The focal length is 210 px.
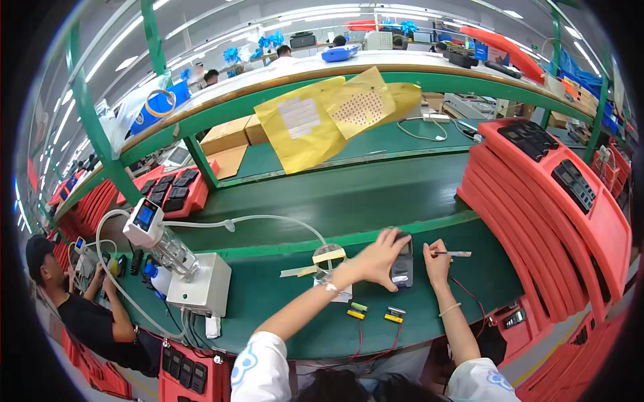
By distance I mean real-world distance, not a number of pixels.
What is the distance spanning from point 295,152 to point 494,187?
1.744 ft

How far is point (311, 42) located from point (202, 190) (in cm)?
261.6

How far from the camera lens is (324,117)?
349 millimetres

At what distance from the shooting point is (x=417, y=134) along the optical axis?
942 millimetres

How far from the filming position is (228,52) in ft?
6.844

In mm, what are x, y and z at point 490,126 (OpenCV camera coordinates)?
(391, -182, 373)

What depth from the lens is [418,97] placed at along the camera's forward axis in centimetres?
32.6

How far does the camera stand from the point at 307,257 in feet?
1.891

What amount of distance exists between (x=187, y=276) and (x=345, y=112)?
550mm

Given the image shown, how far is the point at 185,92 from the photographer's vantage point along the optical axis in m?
0.429

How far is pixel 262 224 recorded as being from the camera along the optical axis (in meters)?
1.479

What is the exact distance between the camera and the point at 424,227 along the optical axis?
51.6 centimetres

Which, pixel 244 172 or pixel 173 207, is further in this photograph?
pixel 244 172

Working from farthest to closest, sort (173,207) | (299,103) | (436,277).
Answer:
(173,207), (436,277), (299,103)

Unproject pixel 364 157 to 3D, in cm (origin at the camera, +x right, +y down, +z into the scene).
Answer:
(13.7, -17.9, 84.9)

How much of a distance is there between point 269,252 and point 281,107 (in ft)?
1.388

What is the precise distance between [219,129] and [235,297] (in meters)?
0.951

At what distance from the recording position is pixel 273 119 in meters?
0.342

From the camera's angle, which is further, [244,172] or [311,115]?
[244,172]

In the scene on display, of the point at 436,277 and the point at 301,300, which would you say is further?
the point at 436,277

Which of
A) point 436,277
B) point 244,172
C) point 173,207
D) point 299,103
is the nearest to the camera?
point 299,103

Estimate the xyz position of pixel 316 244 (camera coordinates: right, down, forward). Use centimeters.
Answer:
(-4.5, 13.4, 60.5)

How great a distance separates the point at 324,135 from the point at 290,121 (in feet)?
0.230
